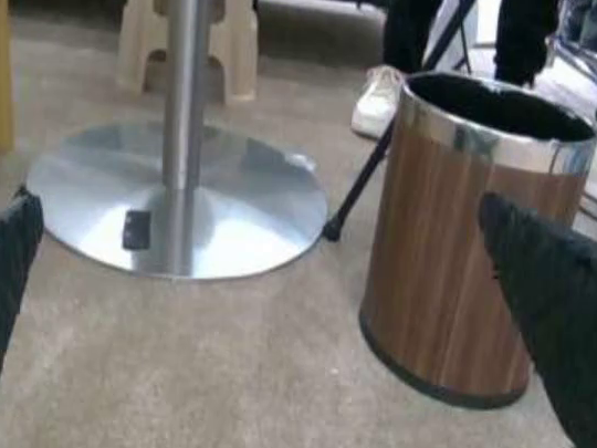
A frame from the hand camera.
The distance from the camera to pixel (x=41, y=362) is 0.576 meters.
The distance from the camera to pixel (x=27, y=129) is 1.059 meters.
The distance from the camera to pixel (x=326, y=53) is 1.997 meters.
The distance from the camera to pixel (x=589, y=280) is 0.102 meters.
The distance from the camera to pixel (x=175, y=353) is 0.628 meters.
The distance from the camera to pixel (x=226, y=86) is 1.419 meters.
